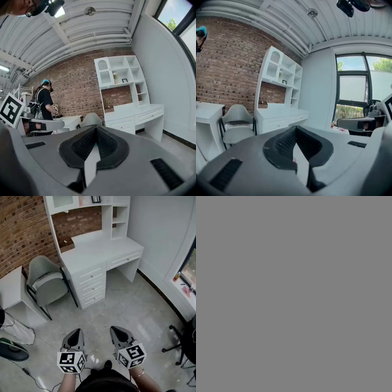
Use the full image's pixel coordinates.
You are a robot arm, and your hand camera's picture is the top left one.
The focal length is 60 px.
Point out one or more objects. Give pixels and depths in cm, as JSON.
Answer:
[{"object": "desk", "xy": [138, 115], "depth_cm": 67.1}]

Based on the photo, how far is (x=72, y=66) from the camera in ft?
4.888

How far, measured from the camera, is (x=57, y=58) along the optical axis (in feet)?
4.542

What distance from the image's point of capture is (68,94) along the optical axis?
1.450 metres

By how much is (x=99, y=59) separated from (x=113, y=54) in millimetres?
680

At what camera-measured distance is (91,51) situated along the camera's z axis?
1.472 m

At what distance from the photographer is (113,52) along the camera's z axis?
1423 mm

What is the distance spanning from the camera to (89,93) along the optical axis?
1.410m

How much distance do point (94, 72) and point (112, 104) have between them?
93.5 centimetres

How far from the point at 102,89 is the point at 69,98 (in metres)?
0.904

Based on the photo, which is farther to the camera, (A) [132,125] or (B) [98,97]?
(B) [98,97]

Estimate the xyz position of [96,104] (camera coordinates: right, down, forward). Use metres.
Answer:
(-0.023, 0.153, 1.386)

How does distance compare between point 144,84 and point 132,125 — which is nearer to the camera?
point 132,125

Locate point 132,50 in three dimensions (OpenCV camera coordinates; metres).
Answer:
(1.127, -1.521, 1.394)

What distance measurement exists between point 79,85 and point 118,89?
3.273 feet

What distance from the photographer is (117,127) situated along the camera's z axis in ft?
2.257

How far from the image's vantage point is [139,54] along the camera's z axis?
47.00 inches

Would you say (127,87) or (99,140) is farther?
(127,87)
